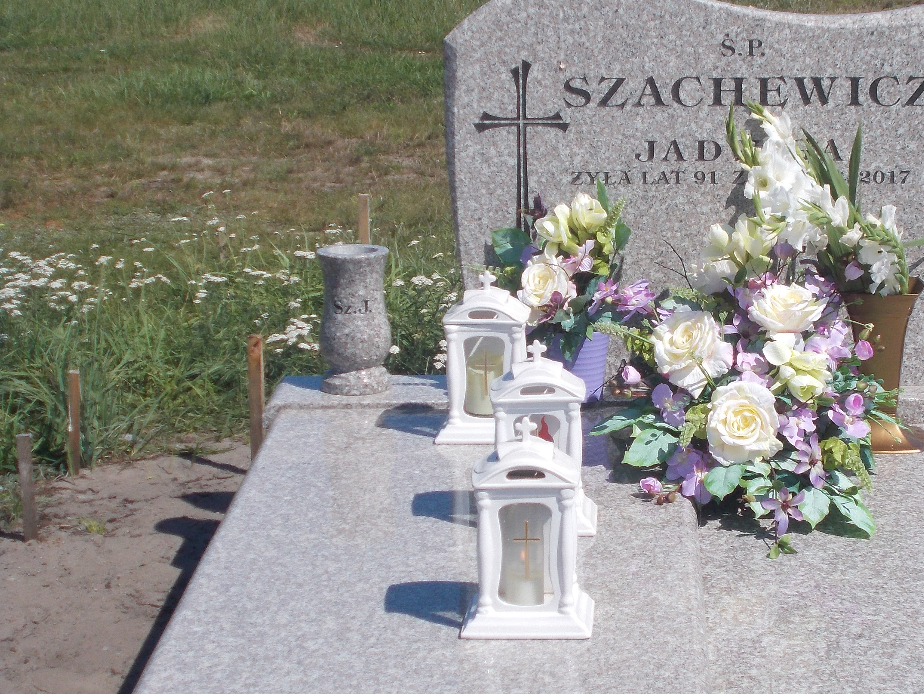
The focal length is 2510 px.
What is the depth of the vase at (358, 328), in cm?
441.6
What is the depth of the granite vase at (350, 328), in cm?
441.6
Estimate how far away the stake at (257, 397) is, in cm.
572.0
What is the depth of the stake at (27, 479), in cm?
504.5
